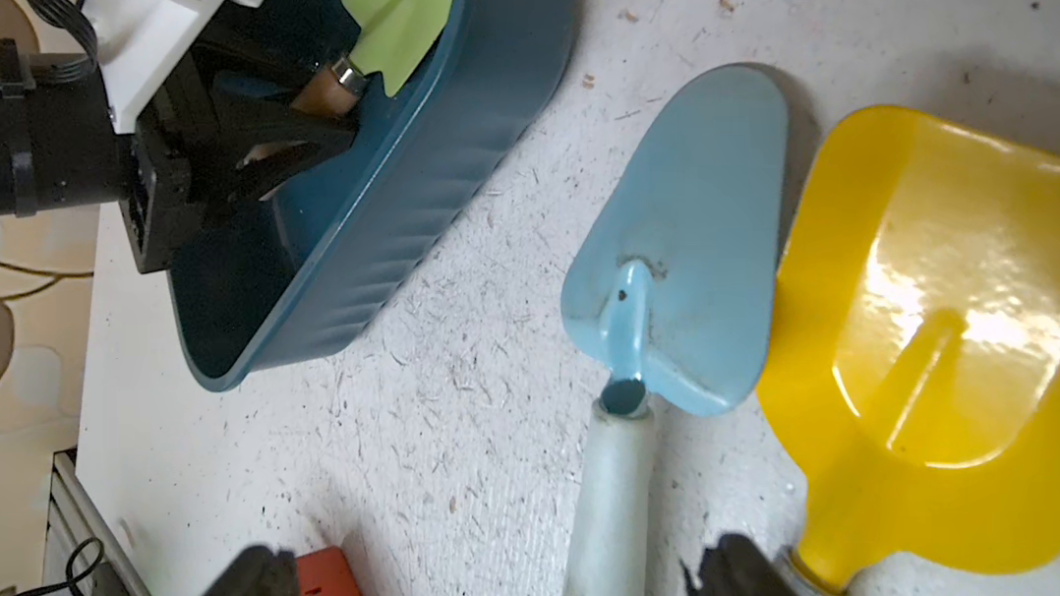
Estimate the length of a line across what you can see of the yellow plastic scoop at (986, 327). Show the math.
Physical size ≈ 8.3 cm
Opposite edges: (917, 554), (1040, 152)
Size in the image = √((1040 - 917)² + (554 - 152)²) = 420 px
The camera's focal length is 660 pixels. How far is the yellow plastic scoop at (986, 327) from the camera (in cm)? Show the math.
Depth = focal length × physical size / size in the image = 660 × 8.3 / 420 = 13.0 cm
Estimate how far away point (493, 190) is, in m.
0.259
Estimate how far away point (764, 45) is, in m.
0.183
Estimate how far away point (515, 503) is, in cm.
24.2
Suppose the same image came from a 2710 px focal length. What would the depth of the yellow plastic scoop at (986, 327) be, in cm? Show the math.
Depth = focal length × physical size / size in the image = 2710 × 8.3 / 420 = 53.6 cm
